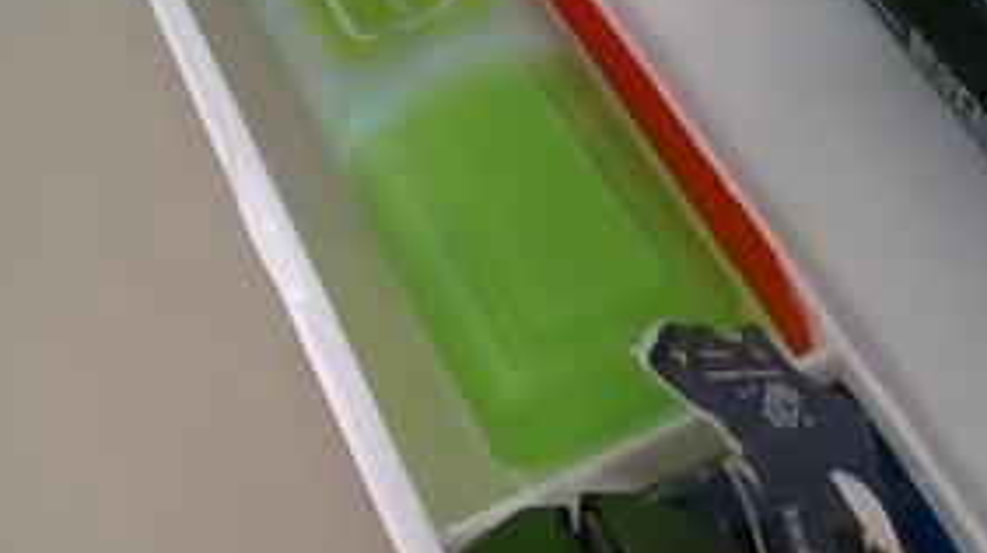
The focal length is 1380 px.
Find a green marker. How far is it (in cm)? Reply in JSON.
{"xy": [540, 243], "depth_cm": 11.8}
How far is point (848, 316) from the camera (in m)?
0.128
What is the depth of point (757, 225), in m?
0.118
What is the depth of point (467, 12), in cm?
13.1
